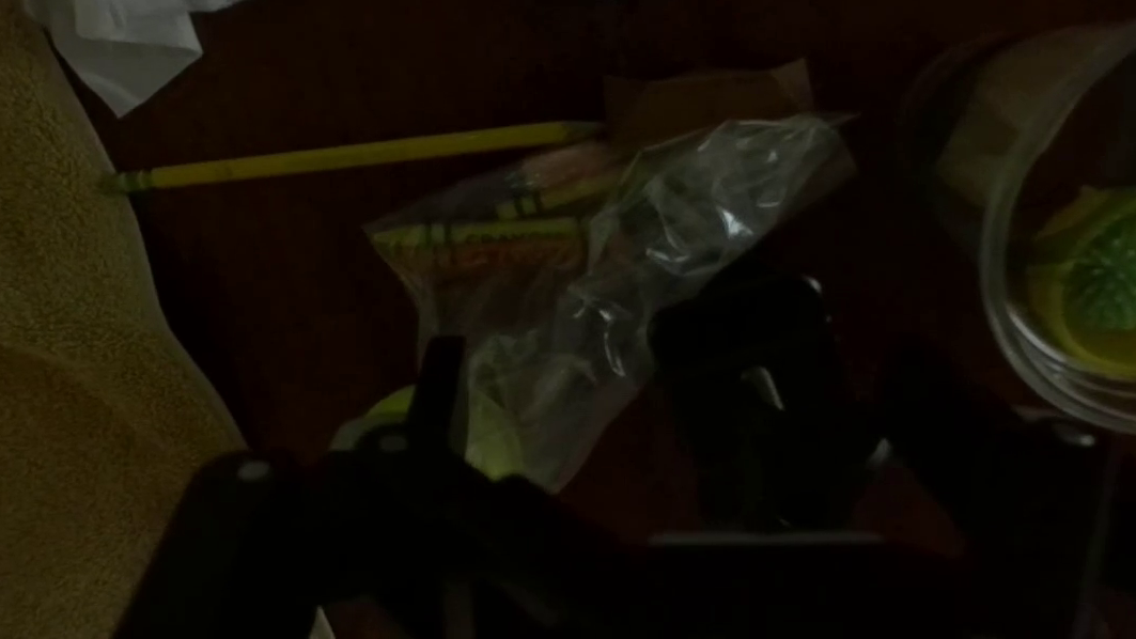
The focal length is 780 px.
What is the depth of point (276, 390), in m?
0.307
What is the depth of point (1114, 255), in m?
0.230
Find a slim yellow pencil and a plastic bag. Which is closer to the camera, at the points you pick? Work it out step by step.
Slim yellow pencil: pixel (557, 133), depth ≈ 25.9 cm
Plastic bag: pixel (562, 245), depth ≈ 23.5 cm
Depths: 23.5 < 25.9
Closer: plastic bag
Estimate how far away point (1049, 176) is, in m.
0.247
